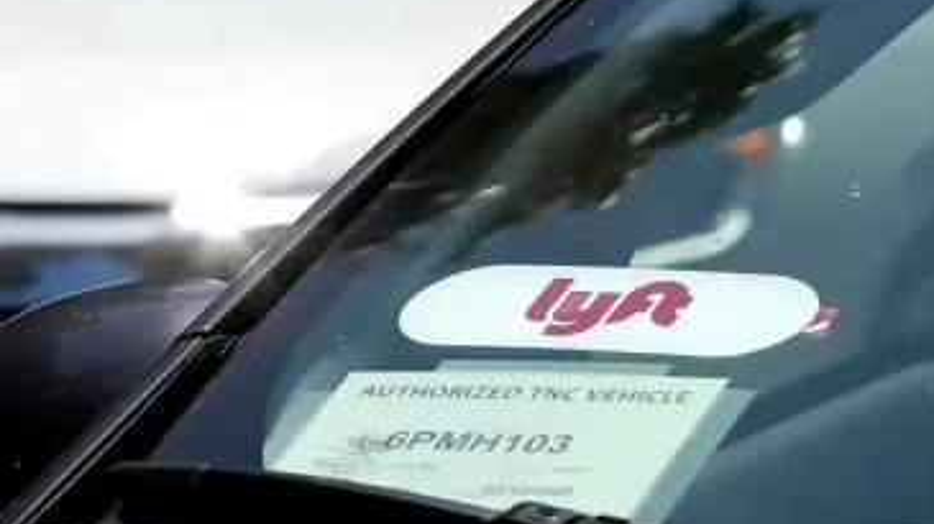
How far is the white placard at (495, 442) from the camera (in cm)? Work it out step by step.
Edge pixels: (269, 465), (724, 382)
Actual size ~ 15.4 cm
Apparent size = sqrt((724 - 269)**2 + (465 - 382)**2) = 463 px
Focal length ~ 7710 px
Depth = focal length * actual size / apparent size = 7710 * 15.4 / 463 = 256.4 cm
